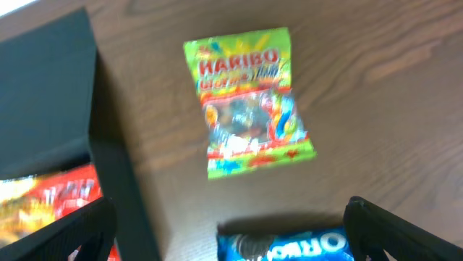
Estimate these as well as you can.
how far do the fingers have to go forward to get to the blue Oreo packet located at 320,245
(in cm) 11.6 cm.
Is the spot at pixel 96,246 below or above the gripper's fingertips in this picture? Below.
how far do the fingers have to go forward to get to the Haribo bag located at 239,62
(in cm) 25.0 cm.
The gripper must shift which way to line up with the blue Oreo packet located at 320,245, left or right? Right.
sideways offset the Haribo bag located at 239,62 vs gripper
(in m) Right: 0.011 m.
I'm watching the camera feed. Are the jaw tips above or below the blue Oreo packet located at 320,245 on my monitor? Above.
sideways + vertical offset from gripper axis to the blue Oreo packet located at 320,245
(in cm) Right: 10.4 cm; down: 15.9 cm.
